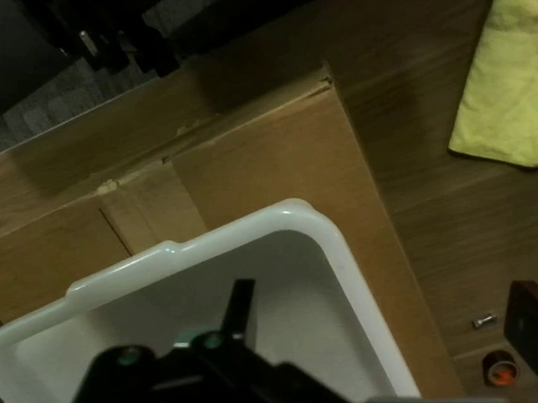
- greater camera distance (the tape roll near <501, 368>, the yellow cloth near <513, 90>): the tape roll
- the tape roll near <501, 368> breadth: 52mm
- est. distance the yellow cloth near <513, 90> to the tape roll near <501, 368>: 412mm
